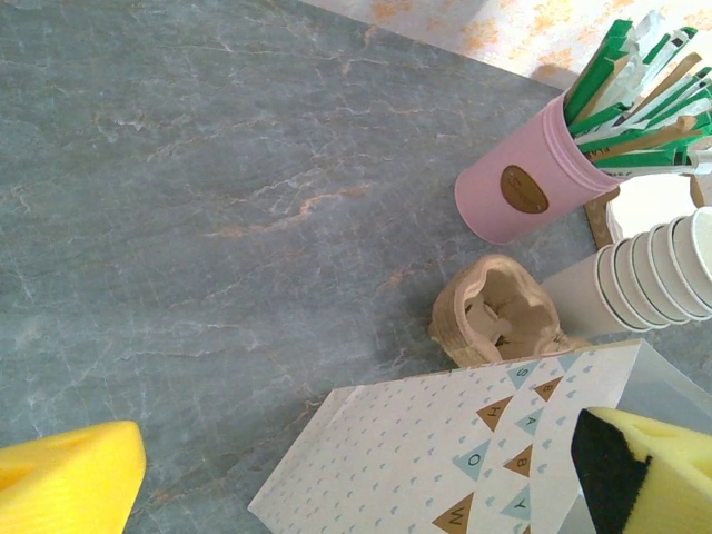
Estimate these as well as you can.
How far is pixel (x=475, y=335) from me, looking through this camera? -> Roughly 0.362 m
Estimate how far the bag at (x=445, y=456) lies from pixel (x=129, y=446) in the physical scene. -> Roughly 0.125 m
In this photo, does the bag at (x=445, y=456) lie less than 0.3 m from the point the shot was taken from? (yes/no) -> Yes
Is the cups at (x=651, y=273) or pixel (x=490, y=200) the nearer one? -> The cups at (x=651, y=273)
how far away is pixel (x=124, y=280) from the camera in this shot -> Roughly 0.336 m
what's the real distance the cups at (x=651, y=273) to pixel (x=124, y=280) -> Roughly 0.423 m
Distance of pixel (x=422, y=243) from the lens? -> Roughly 0.472 m
